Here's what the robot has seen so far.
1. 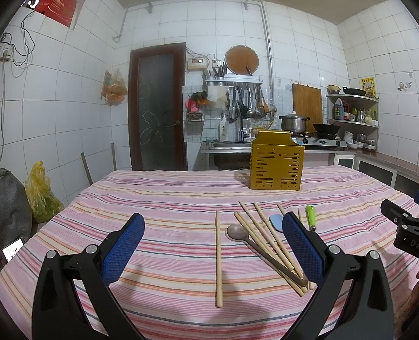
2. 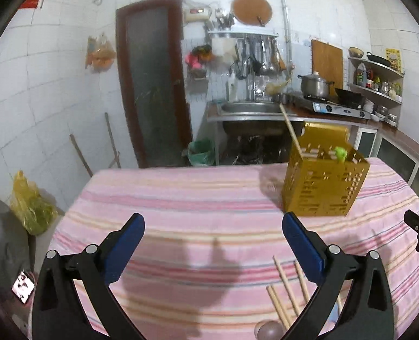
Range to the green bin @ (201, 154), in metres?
1.26m

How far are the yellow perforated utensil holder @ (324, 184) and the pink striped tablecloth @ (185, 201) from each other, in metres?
0.27m

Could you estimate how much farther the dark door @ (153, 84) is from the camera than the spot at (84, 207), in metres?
1.02m

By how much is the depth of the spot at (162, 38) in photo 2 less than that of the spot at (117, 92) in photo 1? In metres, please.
0.39m

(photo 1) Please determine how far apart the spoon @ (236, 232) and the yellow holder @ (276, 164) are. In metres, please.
0.26m

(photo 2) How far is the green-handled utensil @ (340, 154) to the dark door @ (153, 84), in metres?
1.55m

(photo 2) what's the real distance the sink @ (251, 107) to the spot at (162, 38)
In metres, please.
1.01m

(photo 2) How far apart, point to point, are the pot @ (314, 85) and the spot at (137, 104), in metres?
1.56m

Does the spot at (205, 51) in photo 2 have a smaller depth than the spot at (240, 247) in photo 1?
no

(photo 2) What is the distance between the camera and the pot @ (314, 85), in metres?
0.94m

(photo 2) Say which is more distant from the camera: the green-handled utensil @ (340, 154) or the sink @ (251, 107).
the sink

